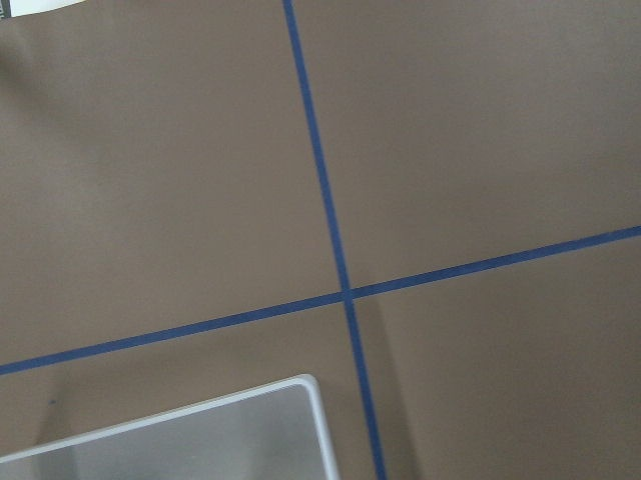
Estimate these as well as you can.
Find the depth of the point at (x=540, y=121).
49.1 cm
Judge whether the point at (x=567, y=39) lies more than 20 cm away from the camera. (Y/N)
Y
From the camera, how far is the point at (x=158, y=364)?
47.8 cm
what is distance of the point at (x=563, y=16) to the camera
50.6 cm
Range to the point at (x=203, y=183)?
50.3 cm
